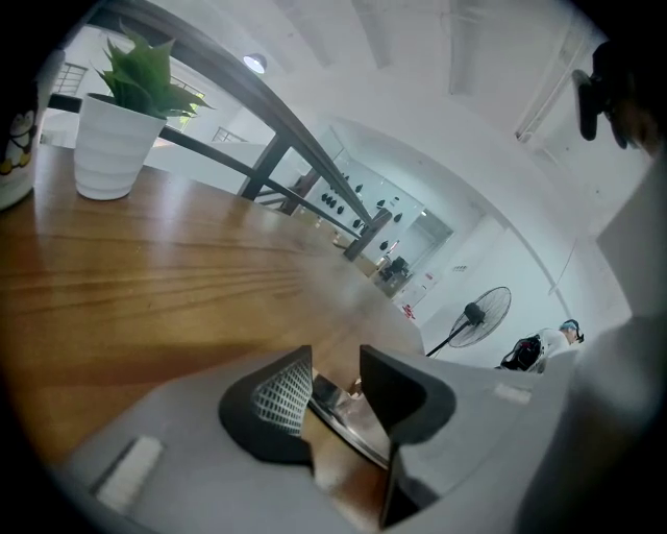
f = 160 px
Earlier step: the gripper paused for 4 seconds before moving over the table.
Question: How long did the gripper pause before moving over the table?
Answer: 4 seconds

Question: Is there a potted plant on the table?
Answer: Yes

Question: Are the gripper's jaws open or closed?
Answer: Open

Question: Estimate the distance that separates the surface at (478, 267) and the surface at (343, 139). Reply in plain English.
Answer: The surface at (343, 139) lies at a distance from the surface at (478, 267) of about 3.82 metres.

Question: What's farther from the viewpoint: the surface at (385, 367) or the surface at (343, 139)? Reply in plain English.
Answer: As for the surface at (385, 367) and the surface at (343, 139), the farther away is the surface at (343, 139).

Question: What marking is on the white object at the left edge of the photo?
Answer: A cartoon penguin

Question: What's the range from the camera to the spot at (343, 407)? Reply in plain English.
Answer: Looking through the camera, the spot at (343, 407) is about 0.10 metres away.

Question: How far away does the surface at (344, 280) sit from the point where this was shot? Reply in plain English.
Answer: From the viewpoint of this photo, the surface at (344, 280) is 0.39 metres away.

